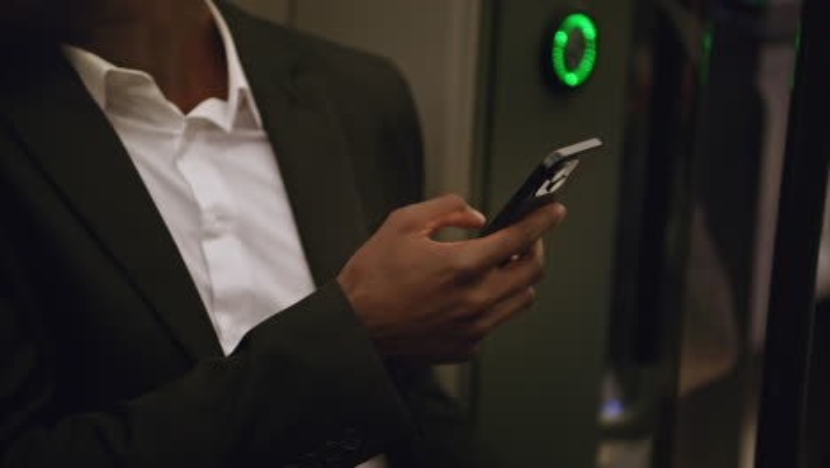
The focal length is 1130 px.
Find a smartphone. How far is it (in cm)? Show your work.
Position in the image: (541, 185)
Edge pixels: (481, 236), (598, 139)
Size in the image = sqrt((598 - 481)^2 + (236 - 139)^2) = 152 px
Physical size: about 9.4 cm
Depth = focal length * physical size / size in the image = 1130 * 9.4 / 152 = 69.9 cm
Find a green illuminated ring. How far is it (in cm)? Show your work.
Position in the image: (563, 46)
Edge pixels: (570, 85), (579, 13)
Size in the image = sqrt((579 - 570)^2 + (85 - 13)^2) = 73 px
Physical size: about 5.6 cm
Depth = focal length * physical size / size in the image = 1130 * 5.6 / 73 = 86.7 cm
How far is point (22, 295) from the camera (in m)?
0.75
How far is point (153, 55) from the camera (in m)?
0.87
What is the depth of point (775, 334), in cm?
64.1
